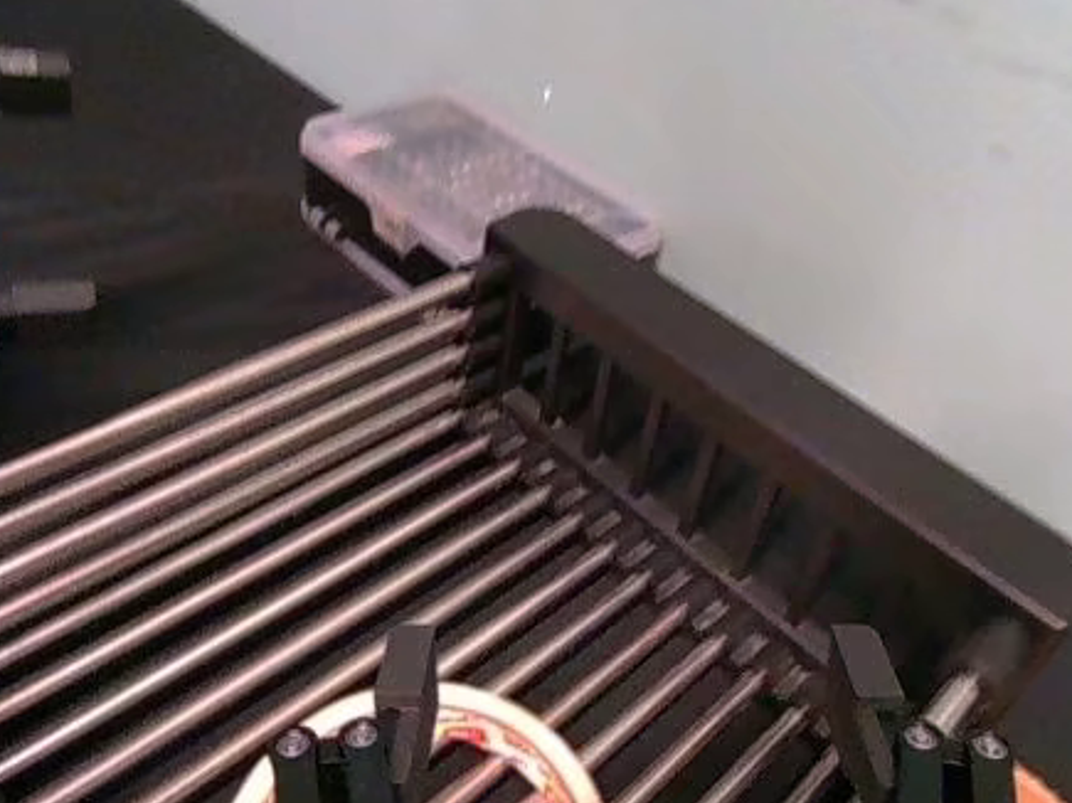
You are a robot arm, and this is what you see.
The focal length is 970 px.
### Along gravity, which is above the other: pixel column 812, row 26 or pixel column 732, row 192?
pixel column 812, row 26

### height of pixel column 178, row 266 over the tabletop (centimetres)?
around 0.0 centimetres

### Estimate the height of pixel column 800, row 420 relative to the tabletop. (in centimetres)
around 8.8 centimetres

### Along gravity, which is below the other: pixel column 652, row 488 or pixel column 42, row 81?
pixel column 652, row 488

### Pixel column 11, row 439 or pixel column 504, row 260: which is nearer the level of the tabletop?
pixel column 11, row 439

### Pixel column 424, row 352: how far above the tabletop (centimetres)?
around 5.0 centimetres

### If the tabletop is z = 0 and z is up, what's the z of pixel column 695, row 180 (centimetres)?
around 7.5 centimetres

